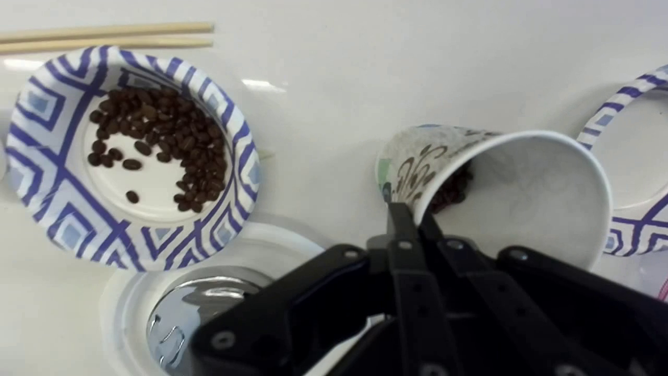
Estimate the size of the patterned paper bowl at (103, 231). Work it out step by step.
True span ≈ 14.1 cm
Opposite edges: (115, 265), (151, 56)
Apparent span = sqrt((151 - 115)^2 + (265 - 56)^2) = 212 px
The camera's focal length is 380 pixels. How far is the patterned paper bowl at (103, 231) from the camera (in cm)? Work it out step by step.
Depth = focal length * true span / apparent span = 380 * 14.1 / 212 = 25.3 cm
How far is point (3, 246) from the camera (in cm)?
29.6
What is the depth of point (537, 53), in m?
0.275
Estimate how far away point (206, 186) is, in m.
0.282
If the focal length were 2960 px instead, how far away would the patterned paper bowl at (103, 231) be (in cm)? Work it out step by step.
Depth = focal length * true span / apparent span = 2960 * 14.1 / 212 = 196.9 cm
